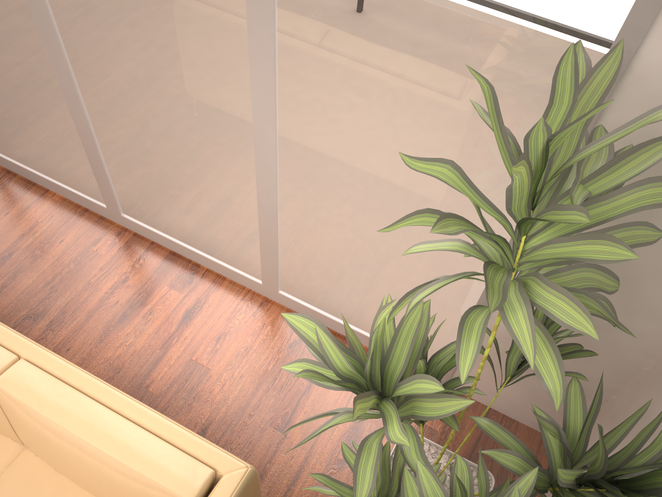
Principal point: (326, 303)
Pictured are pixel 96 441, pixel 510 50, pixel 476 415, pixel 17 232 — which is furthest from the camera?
pixel 17 232

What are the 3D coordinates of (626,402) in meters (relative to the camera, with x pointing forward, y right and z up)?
(2.16, 1.13, -0.37)

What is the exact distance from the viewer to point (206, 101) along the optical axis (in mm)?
2164

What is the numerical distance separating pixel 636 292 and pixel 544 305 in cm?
90

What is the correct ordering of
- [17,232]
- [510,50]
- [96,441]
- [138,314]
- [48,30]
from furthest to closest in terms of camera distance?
[17,232], [138,314], [48,30], [96,441], [510,50]

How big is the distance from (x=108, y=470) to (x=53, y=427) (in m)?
0.23

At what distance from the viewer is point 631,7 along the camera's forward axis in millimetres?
1262

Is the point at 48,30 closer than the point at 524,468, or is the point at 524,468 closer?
the point at 524,468

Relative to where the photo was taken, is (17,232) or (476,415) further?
(17,232)

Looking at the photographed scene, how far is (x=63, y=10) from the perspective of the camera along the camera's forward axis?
7.12 feet

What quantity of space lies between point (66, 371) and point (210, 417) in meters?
0.90

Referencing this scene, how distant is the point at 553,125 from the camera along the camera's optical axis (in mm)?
1061

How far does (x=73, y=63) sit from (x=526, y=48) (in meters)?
1.86

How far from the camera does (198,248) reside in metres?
3.06

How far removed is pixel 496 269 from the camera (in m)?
1.21

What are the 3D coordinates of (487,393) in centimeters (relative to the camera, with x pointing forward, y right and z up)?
(275, 78, -43)

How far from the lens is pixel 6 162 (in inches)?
134

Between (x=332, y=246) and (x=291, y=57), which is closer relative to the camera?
(x=291, y=57)

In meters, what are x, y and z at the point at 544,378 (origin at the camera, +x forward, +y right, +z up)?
(1.26, 0.48, -0.17)

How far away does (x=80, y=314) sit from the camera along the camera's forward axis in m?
2.98

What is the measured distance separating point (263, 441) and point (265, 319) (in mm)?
669

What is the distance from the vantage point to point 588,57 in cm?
118

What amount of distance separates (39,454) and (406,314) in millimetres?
1542
